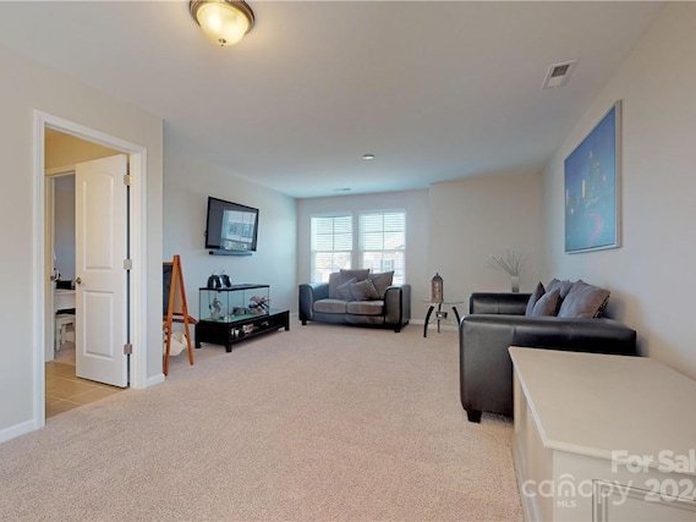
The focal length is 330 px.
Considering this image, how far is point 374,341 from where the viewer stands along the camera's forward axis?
14.5ft

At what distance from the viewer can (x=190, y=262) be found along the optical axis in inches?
165

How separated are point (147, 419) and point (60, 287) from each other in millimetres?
3337

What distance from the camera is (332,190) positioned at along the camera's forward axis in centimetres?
580

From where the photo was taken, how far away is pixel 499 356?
2025 mm

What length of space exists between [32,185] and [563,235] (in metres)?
4.54

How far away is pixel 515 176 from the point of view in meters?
5.01

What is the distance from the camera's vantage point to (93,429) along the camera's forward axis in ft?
6.82

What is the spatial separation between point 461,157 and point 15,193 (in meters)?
4.12

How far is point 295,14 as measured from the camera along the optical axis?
1.68 meters

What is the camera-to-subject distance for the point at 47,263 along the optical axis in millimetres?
3356

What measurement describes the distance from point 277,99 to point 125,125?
1247 millimetres

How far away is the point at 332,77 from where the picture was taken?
227 cm

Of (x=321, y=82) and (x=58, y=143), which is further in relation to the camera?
(x=58, y=143)

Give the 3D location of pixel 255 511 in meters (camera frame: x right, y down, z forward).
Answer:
(-0.39, 1.06, 1.39)

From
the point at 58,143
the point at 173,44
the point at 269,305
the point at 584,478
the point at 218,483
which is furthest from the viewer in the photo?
the point at 269,305

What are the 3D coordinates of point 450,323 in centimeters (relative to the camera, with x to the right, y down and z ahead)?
(167, 101, 535)

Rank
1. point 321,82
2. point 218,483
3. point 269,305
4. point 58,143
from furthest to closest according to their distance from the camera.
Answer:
point 269,305, point 58,143, point 321,82, point 218,483

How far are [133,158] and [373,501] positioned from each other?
3023 millimetres

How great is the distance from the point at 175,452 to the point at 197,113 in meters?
2.57

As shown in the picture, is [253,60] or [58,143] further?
[58,143]

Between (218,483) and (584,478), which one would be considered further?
(218,483)

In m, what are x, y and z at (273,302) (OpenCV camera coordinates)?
(-1.35, 0.75, 5.95)
